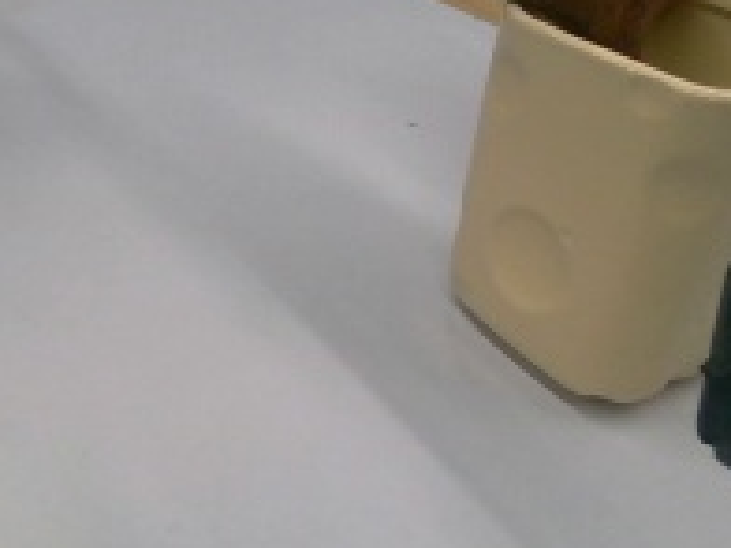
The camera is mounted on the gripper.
Operator: Need the camera-distance difference: the surface at (430, 124) minus the surface at (576, 296).
Robot: 17.6 cm
Operator: Need the camera-distance difference: the surface at (296, 352) minus the cream cup seen at (650, 191).
Robot: 5.6 cm
Operator: Need the camera-distance difference: the surface at (341, 76) minus the surface at (382, 475).
Robot: 22.3 cm
Operator: Need the camera-distance difference: the surface at (486, 296) minus the surface at (434, 505).
Robot: 4.8 cm
Operator: How far is the surface at (434, 505) to the cream cup seen at (650, 191)?
Robot: 10.1 cm
Operator: Determine the distance from the surface at (341, 76) to the surface at (296, 352).
Robot: 23.3 cm
